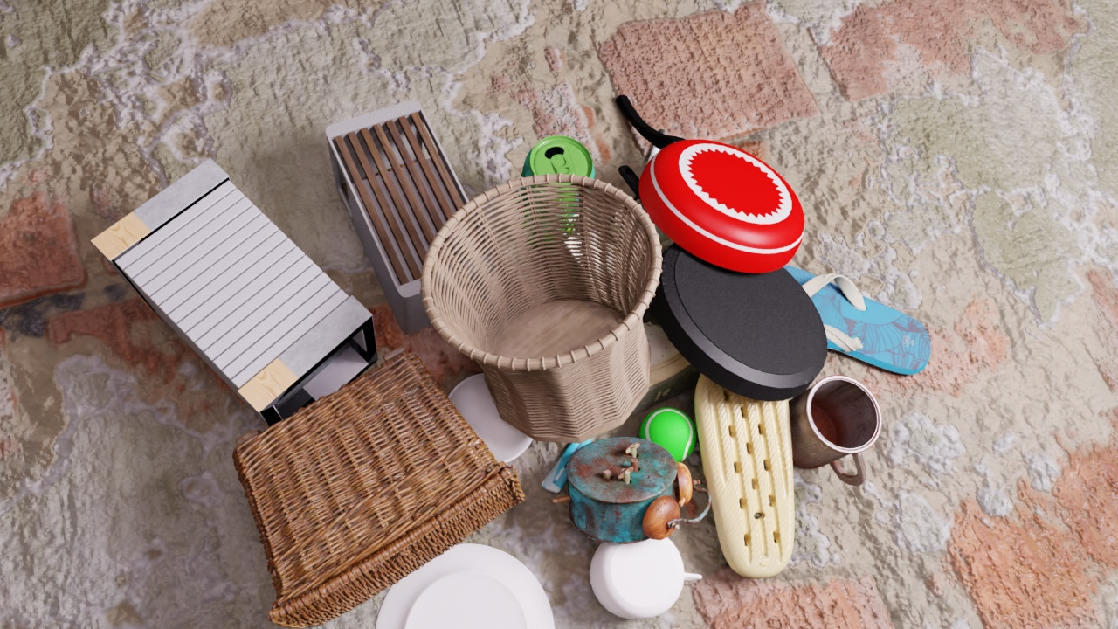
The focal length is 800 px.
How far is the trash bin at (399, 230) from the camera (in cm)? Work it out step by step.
Edge pixels: (339, 122), (427, 327)
Physical span ≈ 26.3 cm
Apparent span = √((427 − 339)² + (327 − 122)²) = 223 px
Depth = focal length × physical span / apparent span = 800 × 26.3 / 223 = 94.3 cm
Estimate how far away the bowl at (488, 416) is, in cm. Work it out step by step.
Edge pixels: (461, 381), (518, 456)
Physical span ≈ 10.8 cm
Apparent span = √((518 − 461)² + (456 − 381)²) = 94 px
Depth = focal length × physical span / apparent span = 800 × 10.8 / 94 = 91.9 cm
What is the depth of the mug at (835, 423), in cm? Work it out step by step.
Edge pixels: (844, 376), (844, 482)
Physical span ≈ 12.5 cm
Apparent span = 482 − 376 = 106 px
Depth = focal length × physical span / apparent span = 800 × 12.5 / 106 = 94.3 cm
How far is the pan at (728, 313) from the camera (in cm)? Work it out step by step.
Edge pixels: (651, 306), (825, 348)
Physical span ≈ 21.0 cm
Apparent span = √((825 − 651)² + (348 − 306)²) = 179 px
Depth = focal length × physical span / apparent span = 800 × 21.0 / 179 = 93.9 cm
